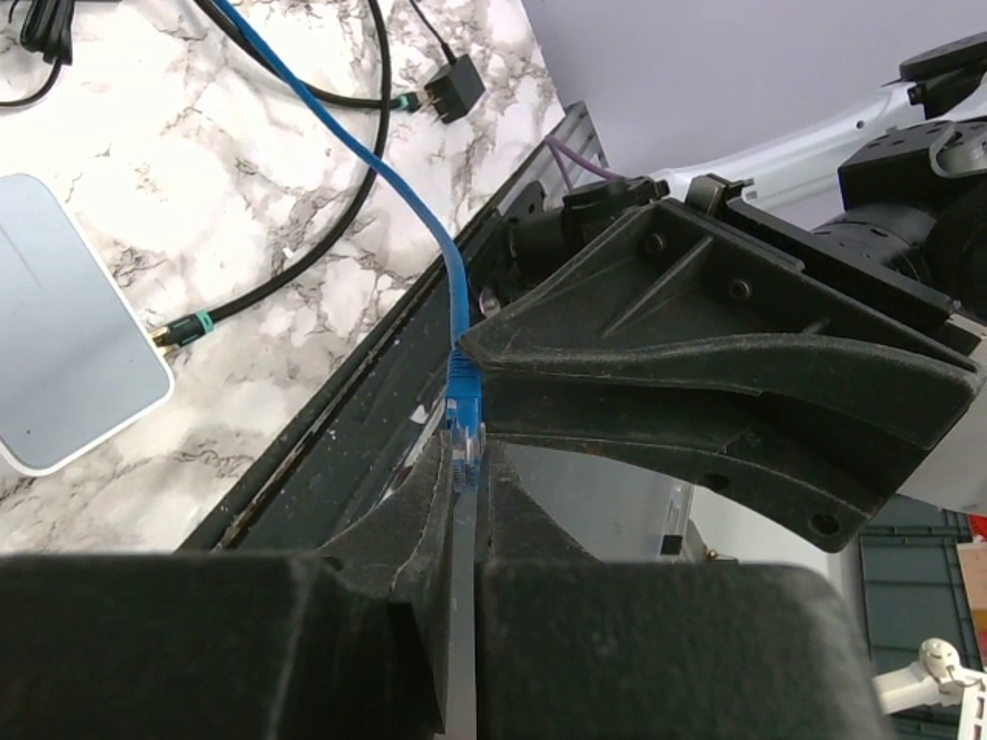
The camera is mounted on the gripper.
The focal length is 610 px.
- How far do the arm's fingertips sit from the black power lead at x=47, y=31?
- 0.247 m
- How far do the arm's fingertips sit from the plug at x=454, y=91?
- 0.418 m
